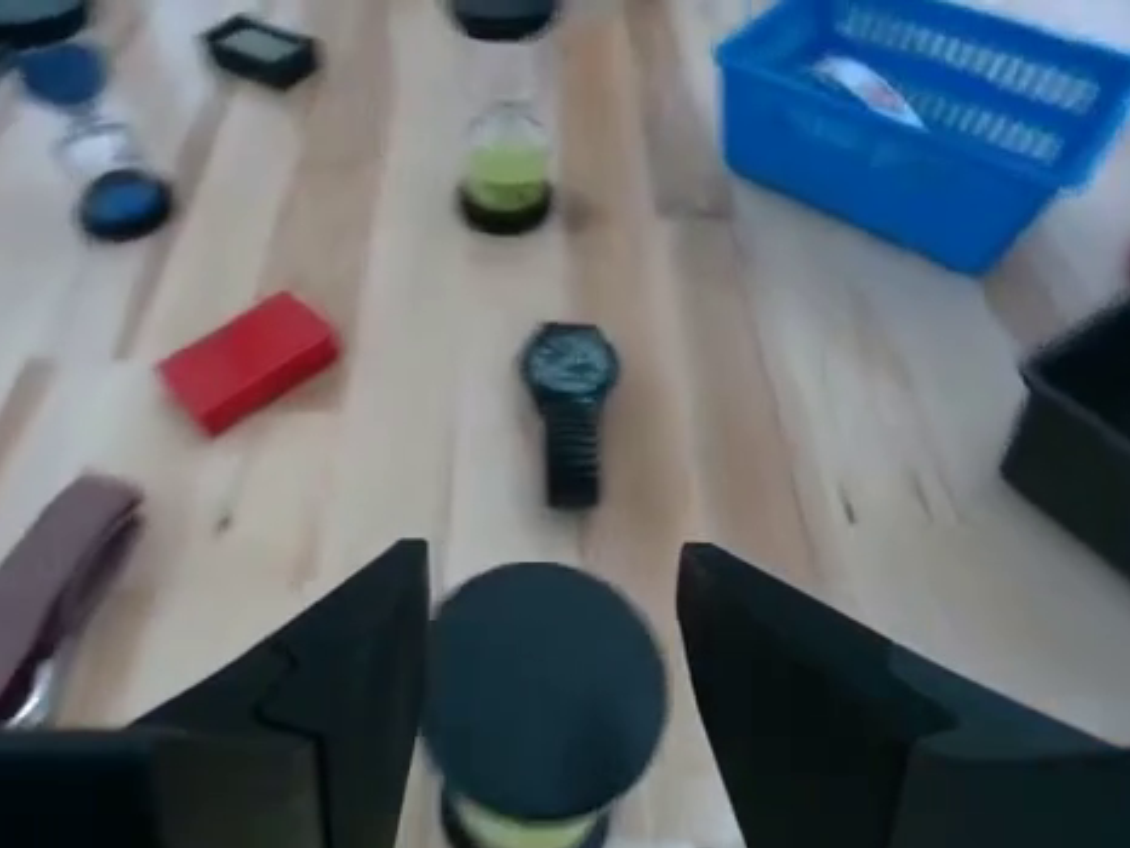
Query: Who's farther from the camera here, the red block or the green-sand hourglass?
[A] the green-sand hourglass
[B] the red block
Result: [A] the green-sand hourglass
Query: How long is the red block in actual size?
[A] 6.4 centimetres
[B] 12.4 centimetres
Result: [A] 6.4 centimetres
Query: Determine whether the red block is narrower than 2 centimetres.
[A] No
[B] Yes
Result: [A] No
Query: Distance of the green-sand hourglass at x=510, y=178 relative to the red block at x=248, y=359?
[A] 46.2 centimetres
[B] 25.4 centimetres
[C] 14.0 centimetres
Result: [C] 14.0 centimetres
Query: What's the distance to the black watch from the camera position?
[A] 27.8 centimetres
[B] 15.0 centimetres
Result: [A] 27.8 centimetres
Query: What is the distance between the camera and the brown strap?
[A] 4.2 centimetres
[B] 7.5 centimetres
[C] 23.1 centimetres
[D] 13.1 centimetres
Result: [C] 23.1 centimetres
